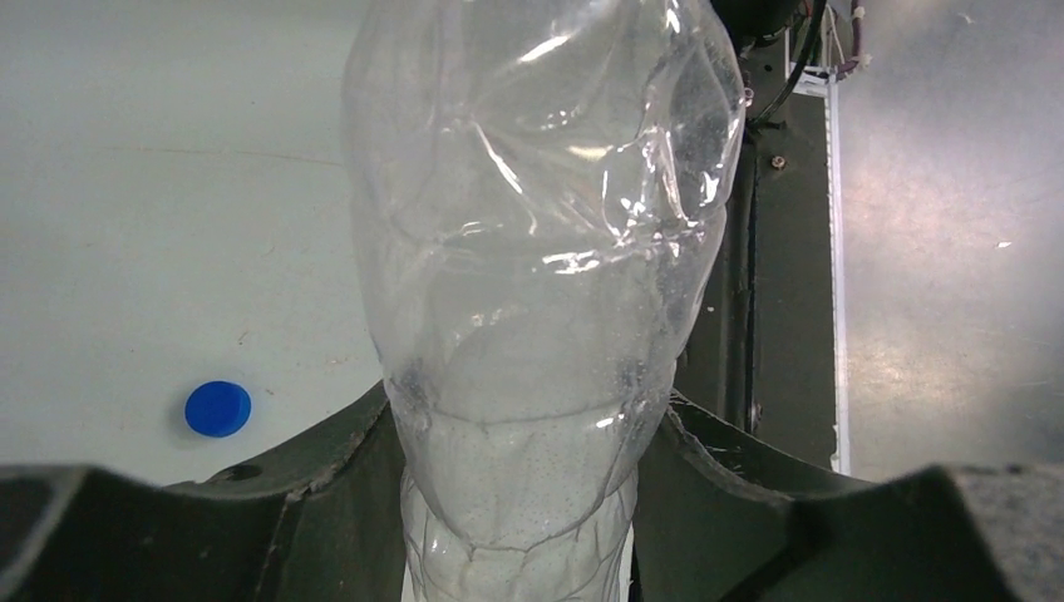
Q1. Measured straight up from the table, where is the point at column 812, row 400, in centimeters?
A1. It's 0.0 cm up.

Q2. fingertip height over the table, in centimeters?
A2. The tips are 17.6 cm up.

